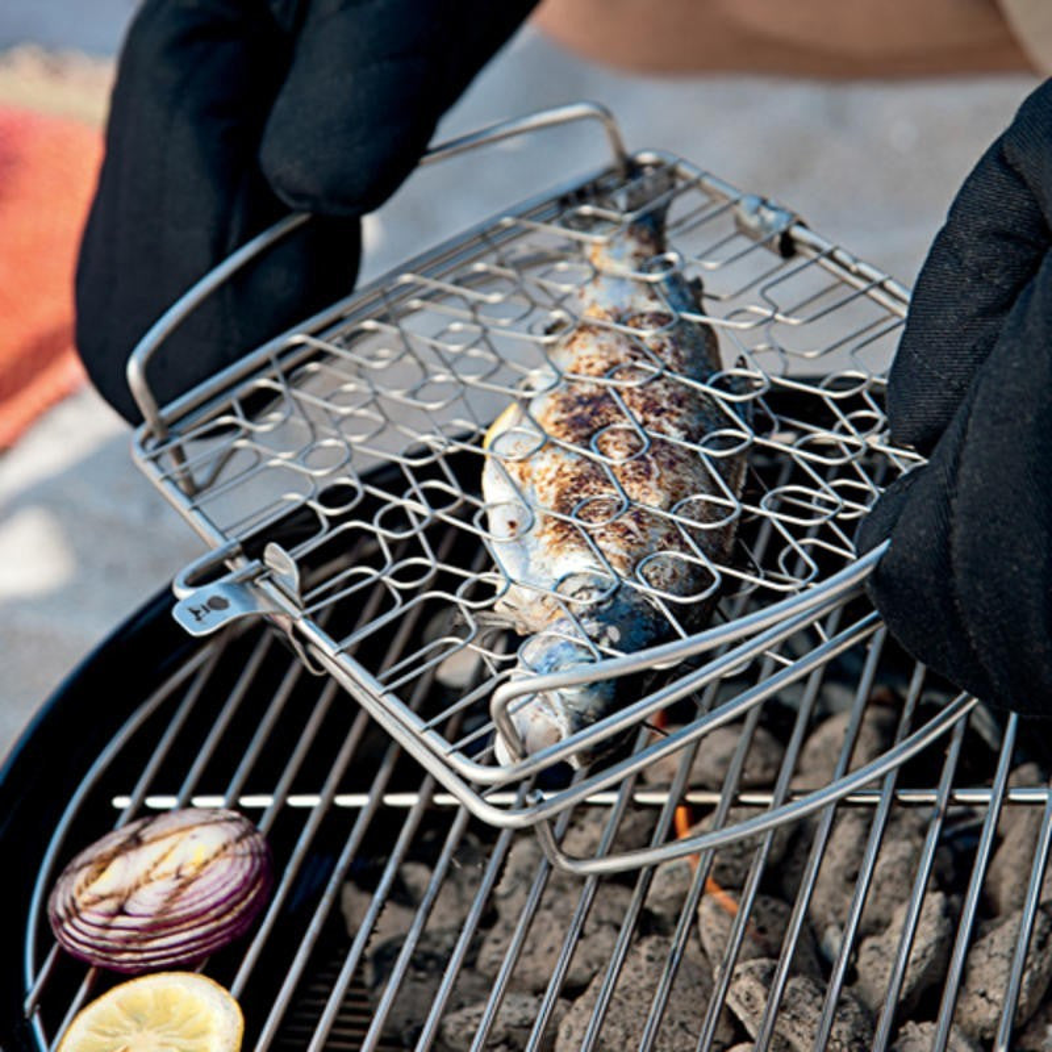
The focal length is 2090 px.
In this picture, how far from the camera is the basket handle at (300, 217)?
810 millimetres.
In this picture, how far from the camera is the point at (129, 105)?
838 millimetres.
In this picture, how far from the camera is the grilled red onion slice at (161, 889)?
689 millimetres.
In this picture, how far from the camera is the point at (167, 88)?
818 millimetres.
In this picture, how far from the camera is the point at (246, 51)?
822 millimetres.
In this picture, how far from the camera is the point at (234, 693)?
783 millimetres.
